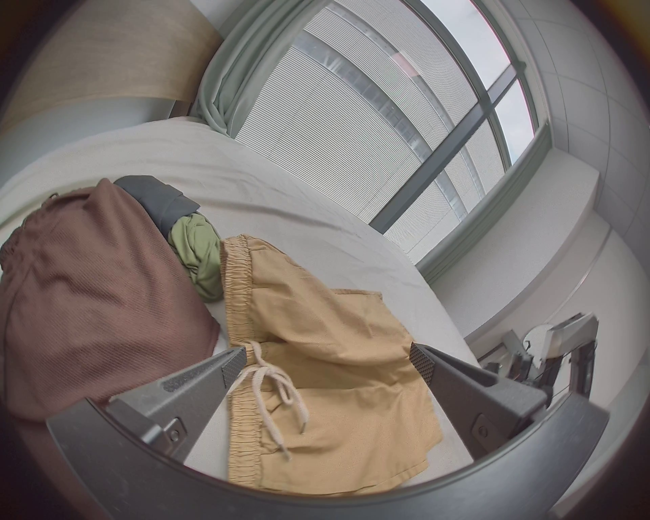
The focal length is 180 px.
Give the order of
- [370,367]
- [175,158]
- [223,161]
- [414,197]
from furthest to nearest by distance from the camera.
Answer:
[414,197] → [223,161] → [175,158] → [370,367]

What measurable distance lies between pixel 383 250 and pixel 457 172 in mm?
1095

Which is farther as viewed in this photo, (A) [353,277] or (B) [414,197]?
(B) [414,197]

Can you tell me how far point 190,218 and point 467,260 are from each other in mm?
2394

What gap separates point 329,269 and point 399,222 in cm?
124.9

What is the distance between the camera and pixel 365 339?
0.978ft

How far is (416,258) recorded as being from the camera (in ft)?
5.81

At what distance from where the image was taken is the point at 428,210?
1424 millimetres

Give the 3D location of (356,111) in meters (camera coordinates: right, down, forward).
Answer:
(0.212, -0.960, 0.909)

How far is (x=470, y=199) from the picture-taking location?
4.624 feet

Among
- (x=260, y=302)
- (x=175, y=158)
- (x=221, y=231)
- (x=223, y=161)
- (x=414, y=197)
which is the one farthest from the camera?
(x=414, y=197)

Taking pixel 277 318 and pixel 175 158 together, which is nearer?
pixel 277 318

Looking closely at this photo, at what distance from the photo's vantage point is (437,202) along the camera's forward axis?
1386mm

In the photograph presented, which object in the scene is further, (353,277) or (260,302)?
(353,277)

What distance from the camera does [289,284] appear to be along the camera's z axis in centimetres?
19.5

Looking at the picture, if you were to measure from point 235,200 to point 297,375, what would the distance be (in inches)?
15.63

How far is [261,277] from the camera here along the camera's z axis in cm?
18.4

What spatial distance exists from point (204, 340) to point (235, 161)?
2.204 ft

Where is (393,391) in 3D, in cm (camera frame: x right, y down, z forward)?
(12.0, 22.5, 24.5)

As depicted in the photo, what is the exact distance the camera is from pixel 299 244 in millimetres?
444

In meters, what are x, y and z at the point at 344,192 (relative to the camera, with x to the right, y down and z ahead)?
(0.158, -0.520, 1.289)

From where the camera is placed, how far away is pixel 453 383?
0.05 metres

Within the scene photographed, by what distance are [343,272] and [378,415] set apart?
13.72 inches
